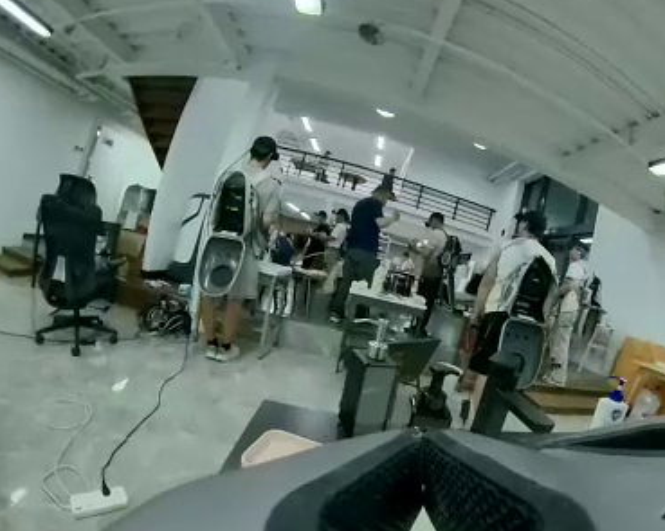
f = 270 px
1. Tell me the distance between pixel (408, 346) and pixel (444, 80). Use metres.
2.41 meters.
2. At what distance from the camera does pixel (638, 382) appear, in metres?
1.55 meters.
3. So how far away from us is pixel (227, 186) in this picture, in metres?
2.07 meters.
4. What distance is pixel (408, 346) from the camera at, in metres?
1.46 meters.
